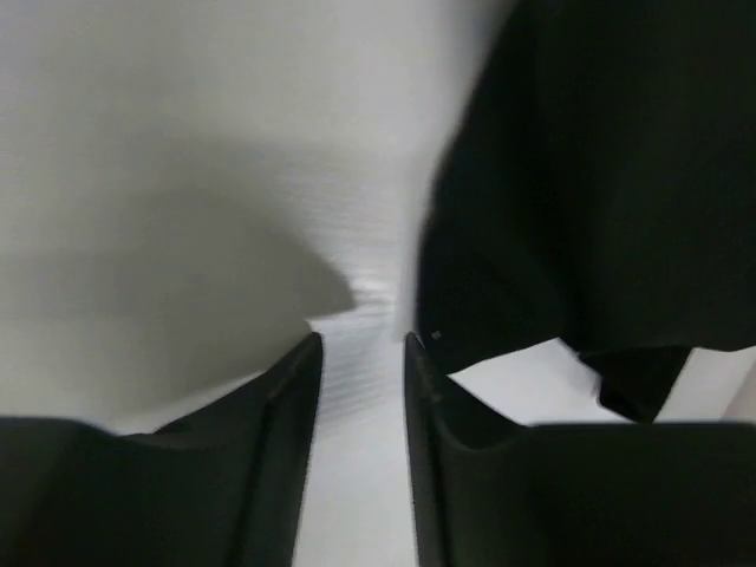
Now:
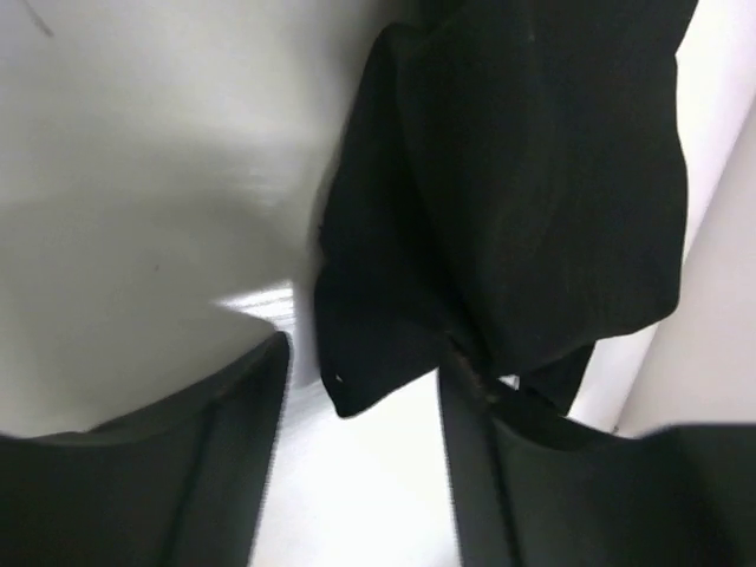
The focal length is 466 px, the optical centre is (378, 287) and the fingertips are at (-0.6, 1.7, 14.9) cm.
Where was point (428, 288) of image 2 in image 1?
[534, 255]
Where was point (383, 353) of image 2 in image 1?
[482, 315]
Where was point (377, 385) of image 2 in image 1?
[471, 350]
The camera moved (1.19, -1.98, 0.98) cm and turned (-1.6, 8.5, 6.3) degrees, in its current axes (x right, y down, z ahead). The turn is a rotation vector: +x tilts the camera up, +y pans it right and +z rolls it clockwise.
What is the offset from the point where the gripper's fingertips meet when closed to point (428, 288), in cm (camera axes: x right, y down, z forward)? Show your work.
Match in image 1: (534, 255)
Lens distortion: small
With the camera's turn undone = (534, 255) rotated by (1.6, -8.5, -6.3) degrees = (456, 231)
Parallax in y = 231 - 288 = -57 px
Pixels from centre = 231 - 287 = -56 px
Depth = (focal length * move down - pixels from centre * move ahead) / parallax = (466 * (-1.98) - (-56) * 0.98) / (-57) = (-922.68 - (-54.88)) / (-57) = -867.8 / (-57) = 15.2 cm
Right of the camera = (x - centre x) * depth / focal length = (428 - 378) * 15.2 / 466 = 1.6 cm
Down from the camera = (y - centre y) * depth / focal length = (288 - 287) * 15.2 / 466 = 0.0 cm
From the fingertips = (right, down, depth) - fingertips = (1.6, 0.0, 15.2) - (-0.6, 1.7, 14.9) = (2.2, -1.7, 0.3) cm
If I closed now, would that point be between the fingertips? maybe
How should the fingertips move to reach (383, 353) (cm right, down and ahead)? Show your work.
Match in image 1: (482, 315)
Lens distortion: small
With the camera's turn undone = (482, 315) rotated by (1.6, -8.5, -6.3) degrees = (413, 294)
Parallax in y = 294 - 353 = -59 px
Pixels from centre = 294 - 287 = 7 px
Depth = (focal length * move down - pixels from centre * move ahead) / parallax = (466 * (-1.98) - 7 * 0.98) / (-59) = (-922.68 - 6.86) / (-59) = -929.54 / (-59) = 15.8 cm
Right of the camera = (x - centre x) * depth / focal length = (383 - 378) * 15.8 / 466 = 0.2 cm
Down from the camera = (y - centre y) * depth / focal length = (353 - 287) * 15.8 / 466 = 2.2 cm
From the fingertips = (right, down, depth) - fingertips = (0.2, 2.2, 15.8) - (-0.6, 1.7, 14.9) = (0.8, 0.5, 0.9) cm
If I closed now, would that point be between the fingertips? maybe
